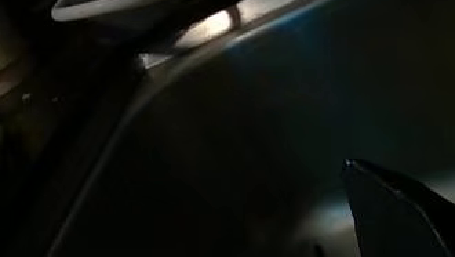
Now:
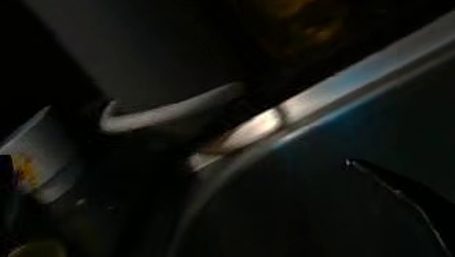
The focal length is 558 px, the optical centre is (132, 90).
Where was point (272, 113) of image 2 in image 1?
[226, 14]
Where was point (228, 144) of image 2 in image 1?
[179, 43]
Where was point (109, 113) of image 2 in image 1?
[60, 5]
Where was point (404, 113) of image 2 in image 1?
[357, 19]
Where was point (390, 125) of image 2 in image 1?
[342, 30]
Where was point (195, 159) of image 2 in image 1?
[144, 57]
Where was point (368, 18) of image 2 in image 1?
out of view
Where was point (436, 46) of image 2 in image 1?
out of view
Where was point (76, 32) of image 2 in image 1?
out of view
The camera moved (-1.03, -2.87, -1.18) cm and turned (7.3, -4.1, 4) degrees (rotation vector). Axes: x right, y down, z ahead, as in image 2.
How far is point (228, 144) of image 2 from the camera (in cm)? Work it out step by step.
In image 1: (179, 43)
Lens distortion: small
With the camera's turn undone = (179, 43) rotated by (-7.3, 4.1, -4) degrees = (218, 110)
Shift in y = 110 - 144 = -34 px
Pixels from centre = 110 - 90 = 20 px
Depth = (focal length * move down - pixels from centre * move ahead) / shift = (558 * (-2.87) - 20 * (-1.18)) / (-34) = (-1601.46 - (-23.6)) / (-34) = -1577.86 / (-34) = 46.4 cm
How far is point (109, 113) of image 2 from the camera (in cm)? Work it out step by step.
In image 1: (60, 5)
Lens distortion: small
With the camera's turn undone = (60, 5) rotated by (-7.3, 4.1, -4) degrees = (98, 81)
Shift in y = 81 - 113 = -32 px
Pixels from centre = 81 - 90 = -9 px
Depth = (focal length * move down - pixels from centre * move ahead) / shift = (558 * (-2.87) - (-9) * (-1.18)) / (-32) = (-1601.46 - 10.62) / (-32) = -1612.08 / (-32) = 50.4 cm
